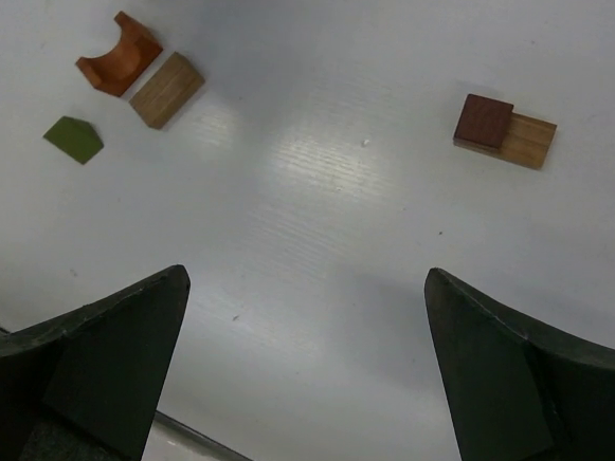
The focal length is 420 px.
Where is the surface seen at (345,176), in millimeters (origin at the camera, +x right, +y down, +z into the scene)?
(29, -42, 318)

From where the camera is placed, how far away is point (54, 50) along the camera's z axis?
0.381 meters

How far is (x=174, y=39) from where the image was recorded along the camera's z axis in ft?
1.147

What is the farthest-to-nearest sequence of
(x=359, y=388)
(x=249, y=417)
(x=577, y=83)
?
(x=249, y=417) → (x=359, y=388) → (x=577, y=83)

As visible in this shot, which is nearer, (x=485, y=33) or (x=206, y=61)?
(x=485, y=33)

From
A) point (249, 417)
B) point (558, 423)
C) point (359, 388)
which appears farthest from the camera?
point (249, 417)

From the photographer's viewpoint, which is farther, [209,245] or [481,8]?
[209,245]

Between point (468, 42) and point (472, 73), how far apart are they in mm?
22

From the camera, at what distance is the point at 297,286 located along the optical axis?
13.07 inches

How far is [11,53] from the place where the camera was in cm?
39.3

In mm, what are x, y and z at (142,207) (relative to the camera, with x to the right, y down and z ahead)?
(-144, -20, 365)

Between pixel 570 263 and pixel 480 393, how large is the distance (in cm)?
23.1

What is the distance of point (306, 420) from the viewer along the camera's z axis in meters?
0.336

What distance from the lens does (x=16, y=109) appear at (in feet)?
1.295

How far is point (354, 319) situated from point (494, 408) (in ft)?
0.771

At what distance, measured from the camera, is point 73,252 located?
0.386 meters

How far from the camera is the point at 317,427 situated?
334 mm

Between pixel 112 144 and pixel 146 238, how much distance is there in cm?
8.9

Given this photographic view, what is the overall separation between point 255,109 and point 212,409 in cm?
25.5

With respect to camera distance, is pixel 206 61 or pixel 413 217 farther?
pixel 206 61

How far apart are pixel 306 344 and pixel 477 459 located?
0.788ft

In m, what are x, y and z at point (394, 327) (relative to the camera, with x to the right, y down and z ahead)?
(0.066, 0.073, 0.314)

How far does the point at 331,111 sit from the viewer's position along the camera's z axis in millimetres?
318
